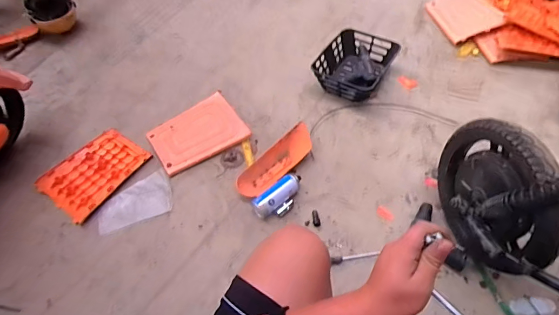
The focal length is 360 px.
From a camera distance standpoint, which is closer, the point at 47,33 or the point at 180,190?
the point at 180,190

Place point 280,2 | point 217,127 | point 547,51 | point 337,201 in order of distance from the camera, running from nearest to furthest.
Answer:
point 337,201 < point 217,127 < point 547,51 < point 280,2

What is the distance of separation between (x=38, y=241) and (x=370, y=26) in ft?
5.55

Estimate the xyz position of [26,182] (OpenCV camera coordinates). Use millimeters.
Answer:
(-875, 87, 1260)

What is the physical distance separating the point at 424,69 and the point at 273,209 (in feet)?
3.19

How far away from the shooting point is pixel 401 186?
4.083 ft

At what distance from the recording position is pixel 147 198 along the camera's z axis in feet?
3.98

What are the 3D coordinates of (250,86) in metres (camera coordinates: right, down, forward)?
(-0.128, -0.308, 1.579)

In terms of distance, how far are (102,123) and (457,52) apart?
1.56 meters

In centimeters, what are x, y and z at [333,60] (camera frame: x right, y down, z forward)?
(23.4, -41.9, 158.0)

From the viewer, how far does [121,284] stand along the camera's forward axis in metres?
1.07

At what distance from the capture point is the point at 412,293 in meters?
0.40

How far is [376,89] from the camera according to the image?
1515mm

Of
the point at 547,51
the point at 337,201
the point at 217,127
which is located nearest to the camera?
the point at 337,201

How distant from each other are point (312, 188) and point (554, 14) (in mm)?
1397

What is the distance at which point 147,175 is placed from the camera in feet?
4.17

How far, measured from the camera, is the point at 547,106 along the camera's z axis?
4.703 feet

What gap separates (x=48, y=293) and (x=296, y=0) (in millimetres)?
1769

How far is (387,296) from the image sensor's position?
407 millimetres

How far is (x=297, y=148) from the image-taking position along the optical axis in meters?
1.28

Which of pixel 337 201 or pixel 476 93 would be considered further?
pixel 476 93

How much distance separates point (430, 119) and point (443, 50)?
18.25 inches

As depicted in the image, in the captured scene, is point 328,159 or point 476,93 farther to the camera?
point 476,93
